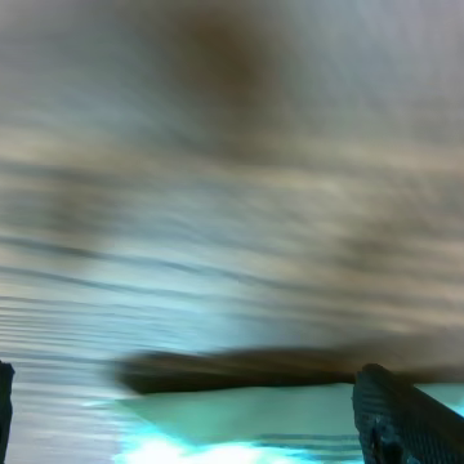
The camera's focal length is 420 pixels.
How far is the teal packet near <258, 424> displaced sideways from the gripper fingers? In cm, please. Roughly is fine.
2 centimeters to the right
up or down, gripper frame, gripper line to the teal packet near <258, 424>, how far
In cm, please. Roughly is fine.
3 centimeters down
